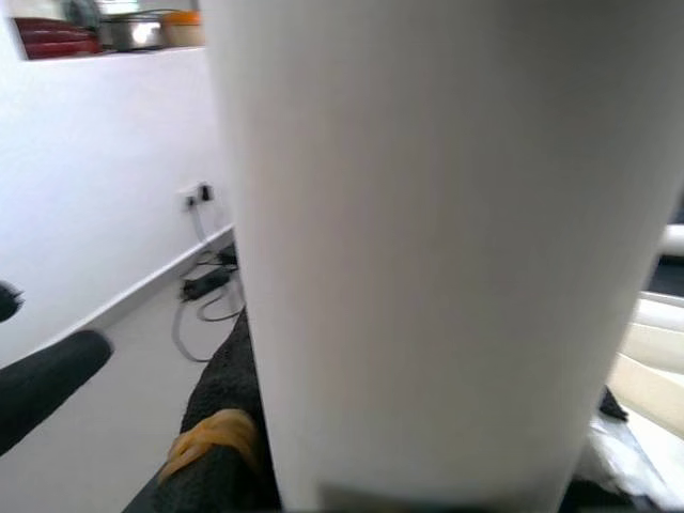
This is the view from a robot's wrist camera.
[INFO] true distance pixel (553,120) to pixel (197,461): 6 centimetres.
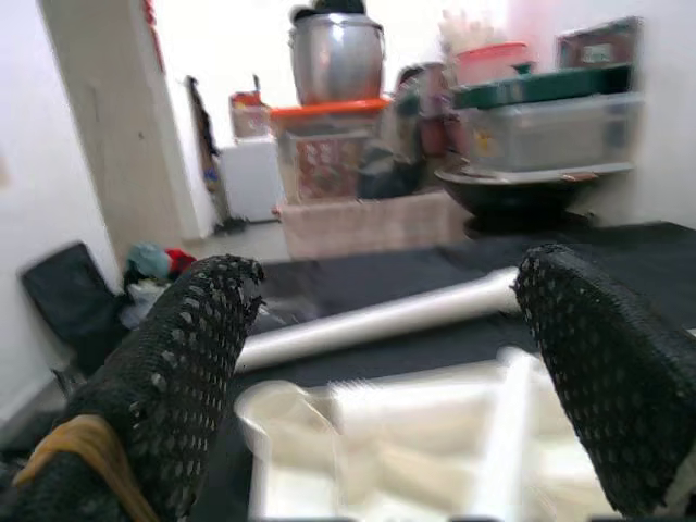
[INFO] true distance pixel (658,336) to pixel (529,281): 3 centimetres.
